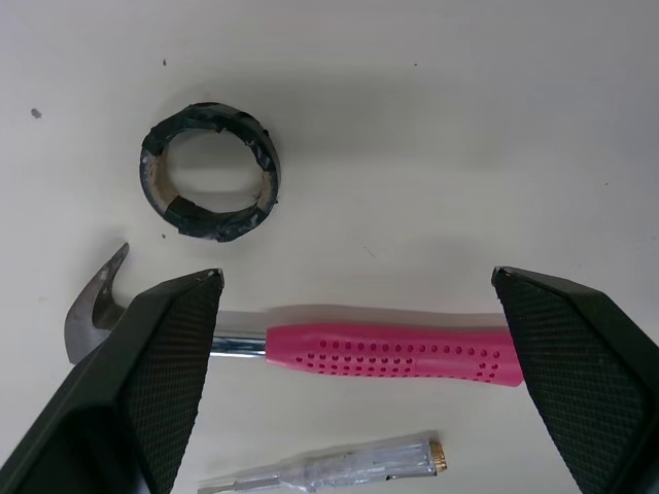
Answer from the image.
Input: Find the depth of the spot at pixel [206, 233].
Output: about 0.133 m
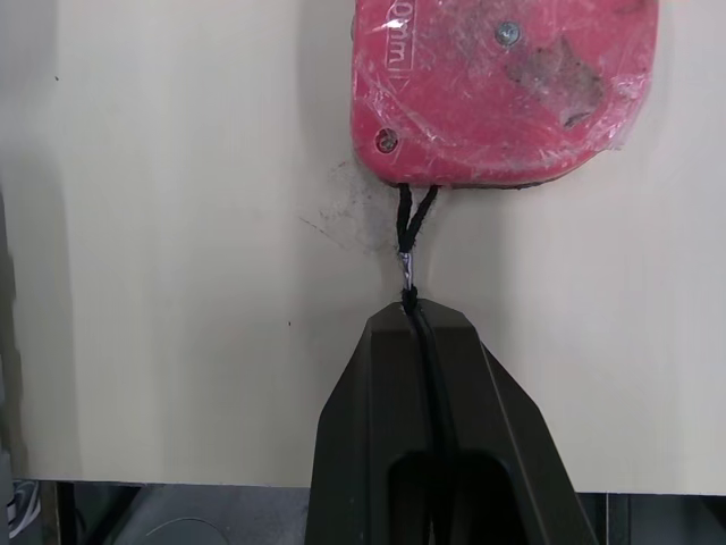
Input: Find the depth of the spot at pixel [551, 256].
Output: about 0.097 m
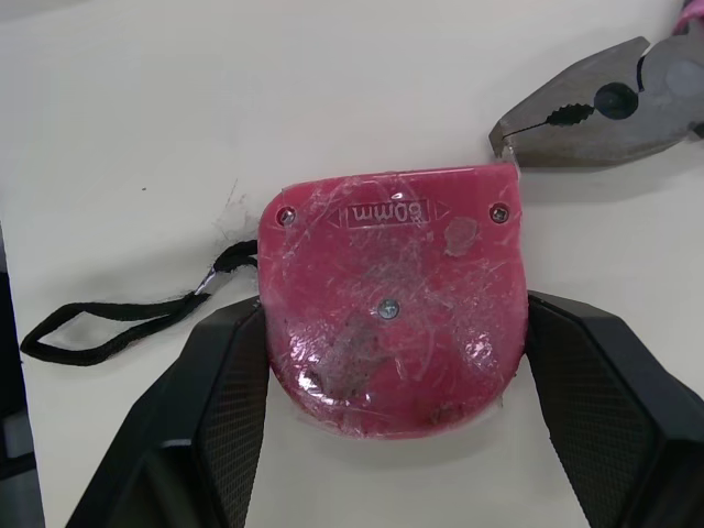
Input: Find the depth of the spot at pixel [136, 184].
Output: about 0.113 m
